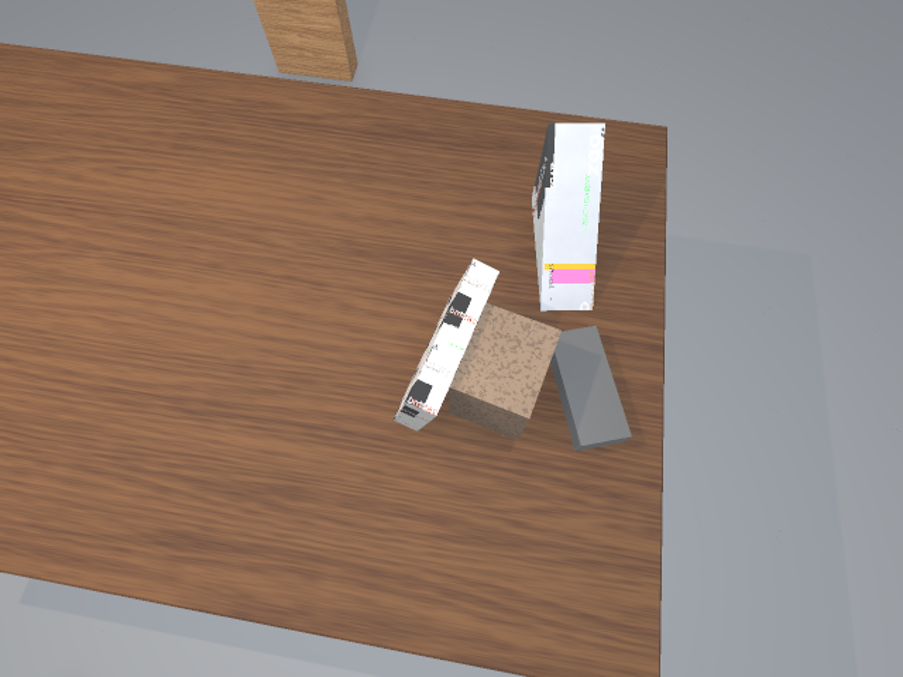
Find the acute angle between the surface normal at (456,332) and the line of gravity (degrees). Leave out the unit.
14
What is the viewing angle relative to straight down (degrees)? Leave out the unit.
23
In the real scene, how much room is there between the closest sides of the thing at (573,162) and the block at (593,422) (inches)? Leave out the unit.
1.1
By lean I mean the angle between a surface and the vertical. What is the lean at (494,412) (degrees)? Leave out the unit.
1
